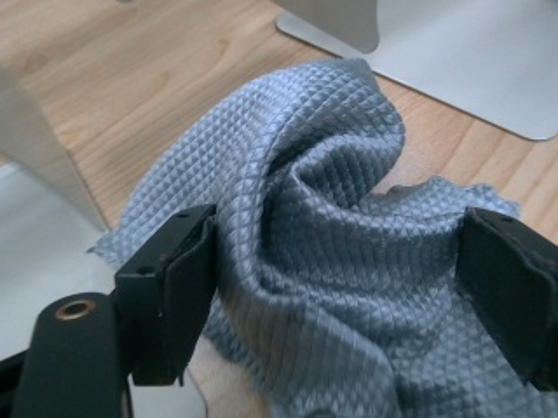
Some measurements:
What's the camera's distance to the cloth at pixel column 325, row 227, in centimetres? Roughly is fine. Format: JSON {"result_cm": 9}
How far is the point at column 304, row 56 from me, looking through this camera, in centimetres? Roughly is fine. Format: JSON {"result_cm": 18}
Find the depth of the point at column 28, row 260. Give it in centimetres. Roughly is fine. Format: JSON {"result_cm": 14}
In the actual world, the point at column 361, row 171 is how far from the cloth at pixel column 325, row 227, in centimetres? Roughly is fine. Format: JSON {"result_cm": 2}
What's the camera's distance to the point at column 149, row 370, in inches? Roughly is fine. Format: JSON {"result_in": 3}
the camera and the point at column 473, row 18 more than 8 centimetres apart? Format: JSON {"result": true}
